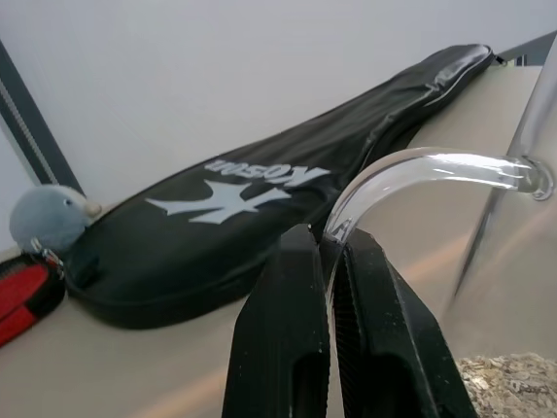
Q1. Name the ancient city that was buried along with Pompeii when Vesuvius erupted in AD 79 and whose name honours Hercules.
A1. Herculaneum

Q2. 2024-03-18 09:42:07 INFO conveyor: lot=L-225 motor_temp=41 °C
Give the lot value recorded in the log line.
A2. L-225

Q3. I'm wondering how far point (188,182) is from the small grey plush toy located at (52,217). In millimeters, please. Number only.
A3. 127

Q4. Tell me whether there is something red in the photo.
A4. Yes, there is a red and black item at the left edge.

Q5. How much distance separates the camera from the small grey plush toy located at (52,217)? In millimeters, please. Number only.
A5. 344

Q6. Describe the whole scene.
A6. A black gripper is in the foreground, with a clear, curved tube-like object at its jaws. Behind it, a black racket case with a white logo lies on a pale surface against a light wall. A small grey plush toy and a red and black item are at the left, and something with a rough, tan speckled texture is in the bottom right corner.

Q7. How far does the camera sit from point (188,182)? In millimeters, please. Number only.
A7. 400

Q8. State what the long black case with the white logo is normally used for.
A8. It is normally used for storing and carrying a racket.

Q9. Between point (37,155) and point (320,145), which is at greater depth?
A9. point (37,155)

